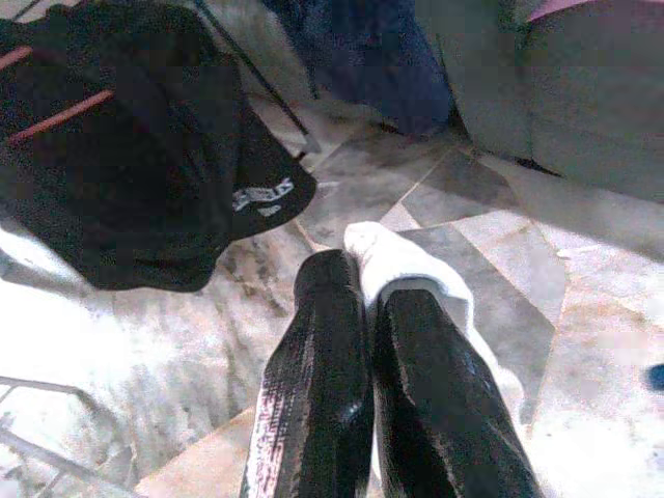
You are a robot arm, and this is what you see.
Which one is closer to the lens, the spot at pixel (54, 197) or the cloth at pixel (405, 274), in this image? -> cloth at pixel (405, 274)
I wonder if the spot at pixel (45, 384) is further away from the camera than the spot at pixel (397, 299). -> yes
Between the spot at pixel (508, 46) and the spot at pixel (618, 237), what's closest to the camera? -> spot at pixel (508, 46)
